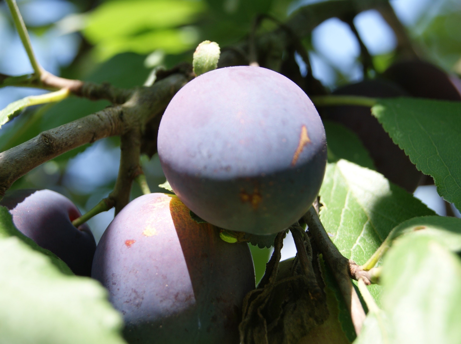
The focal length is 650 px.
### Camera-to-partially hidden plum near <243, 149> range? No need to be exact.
13 cm.

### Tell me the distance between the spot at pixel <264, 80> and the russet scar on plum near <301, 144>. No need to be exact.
2 cm.

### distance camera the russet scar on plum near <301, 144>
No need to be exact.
14 cm.

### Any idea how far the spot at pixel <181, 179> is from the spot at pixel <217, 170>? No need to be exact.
1 cm.

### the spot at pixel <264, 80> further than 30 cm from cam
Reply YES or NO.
NO.

